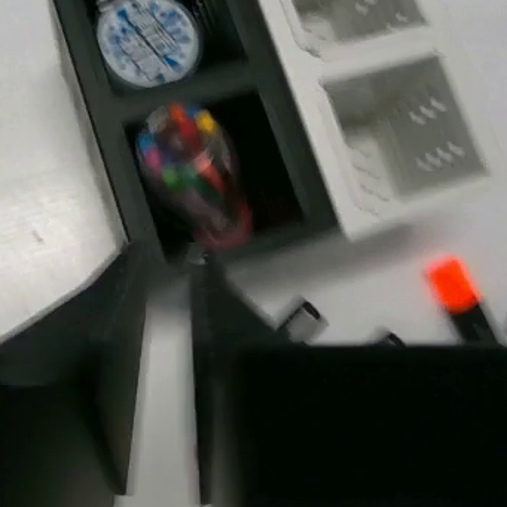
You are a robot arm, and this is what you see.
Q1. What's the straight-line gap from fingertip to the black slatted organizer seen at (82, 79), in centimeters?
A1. The black slatted organizer seen at (82, 79) is 17.7 centimeters away.

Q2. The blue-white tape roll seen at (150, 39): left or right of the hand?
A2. Left, judging by the image.

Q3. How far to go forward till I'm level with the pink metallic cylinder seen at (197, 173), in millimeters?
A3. About 99 millimeters, forward only.

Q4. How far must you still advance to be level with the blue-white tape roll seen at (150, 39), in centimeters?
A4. Roughly 20.8 centimeters ahead of the tips.

